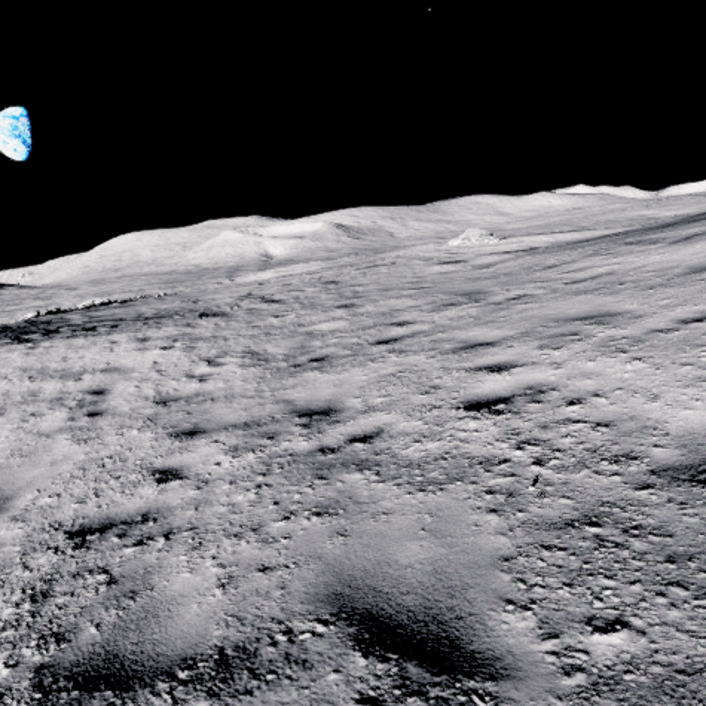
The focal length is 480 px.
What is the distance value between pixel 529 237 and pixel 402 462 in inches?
887

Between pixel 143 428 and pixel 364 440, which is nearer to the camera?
pixel 364 440

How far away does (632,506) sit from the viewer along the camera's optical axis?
119 inches

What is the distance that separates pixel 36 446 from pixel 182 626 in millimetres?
6116

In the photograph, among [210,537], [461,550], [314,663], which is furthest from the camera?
[210,537]

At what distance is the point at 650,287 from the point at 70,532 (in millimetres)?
8485

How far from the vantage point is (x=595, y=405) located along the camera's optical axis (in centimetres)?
444

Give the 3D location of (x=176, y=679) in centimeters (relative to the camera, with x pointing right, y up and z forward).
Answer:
(-91, -169, 242)

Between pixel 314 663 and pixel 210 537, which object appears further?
pixel 210 537

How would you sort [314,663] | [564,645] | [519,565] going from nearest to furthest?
1. [564,645]
2. [314,663]
3. [519,565]

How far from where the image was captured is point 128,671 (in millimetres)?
2568

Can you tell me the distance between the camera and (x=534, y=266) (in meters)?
12.3

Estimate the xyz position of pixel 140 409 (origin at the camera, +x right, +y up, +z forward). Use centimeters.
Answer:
(-373, -101, 830)

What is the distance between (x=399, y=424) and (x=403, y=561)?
2.32 meters

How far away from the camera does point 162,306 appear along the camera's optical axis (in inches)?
976

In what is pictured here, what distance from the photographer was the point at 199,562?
3.49m

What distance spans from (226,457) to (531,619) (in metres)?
4.01

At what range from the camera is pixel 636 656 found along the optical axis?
199cm

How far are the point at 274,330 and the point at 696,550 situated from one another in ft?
34.6

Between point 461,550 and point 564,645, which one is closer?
point 564,645

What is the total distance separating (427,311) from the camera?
1033 cm

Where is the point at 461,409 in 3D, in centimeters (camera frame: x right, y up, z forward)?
(117, -62, 512)

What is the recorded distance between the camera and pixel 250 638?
2587 millimetres
